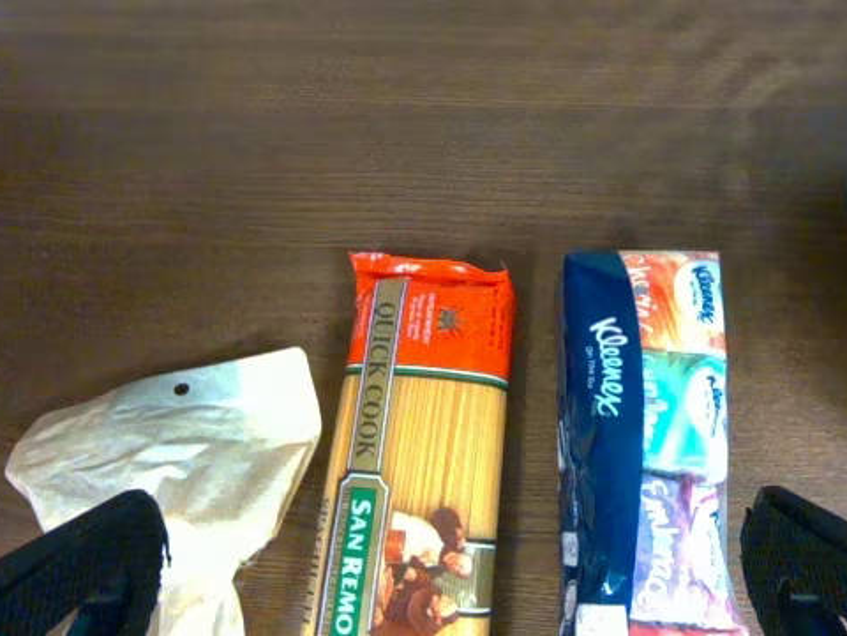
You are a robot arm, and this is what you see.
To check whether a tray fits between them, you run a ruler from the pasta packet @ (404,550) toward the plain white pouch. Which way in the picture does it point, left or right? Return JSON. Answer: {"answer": "left"}
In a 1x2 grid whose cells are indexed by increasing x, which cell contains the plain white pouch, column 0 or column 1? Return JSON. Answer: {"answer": "column 0"}
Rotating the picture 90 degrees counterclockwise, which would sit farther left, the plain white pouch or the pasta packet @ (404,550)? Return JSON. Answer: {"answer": "the plain white pouch"}
